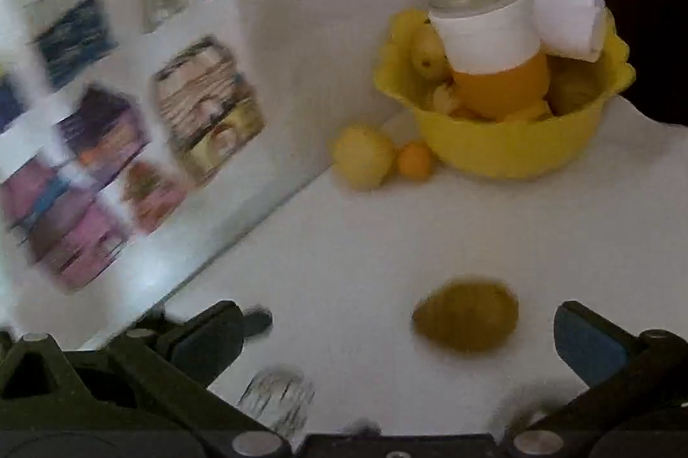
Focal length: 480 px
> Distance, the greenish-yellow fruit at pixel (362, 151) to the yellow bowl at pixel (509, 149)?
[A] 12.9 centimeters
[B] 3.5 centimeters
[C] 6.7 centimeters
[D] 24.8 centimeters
[A] 12.9 centimeters
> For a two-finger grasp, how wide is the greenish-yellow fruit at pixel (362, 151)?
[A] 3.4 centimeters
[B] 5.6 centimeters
[B] 5.6 centimeters
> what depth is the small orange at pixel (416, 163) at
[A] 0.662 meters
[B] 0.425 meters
[B] 0.425 meters
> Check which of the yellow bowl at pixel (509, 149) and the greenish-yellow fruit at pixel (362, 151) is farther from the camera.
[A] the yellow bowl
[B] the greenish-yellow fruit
[B] the greenish-yellow fruit
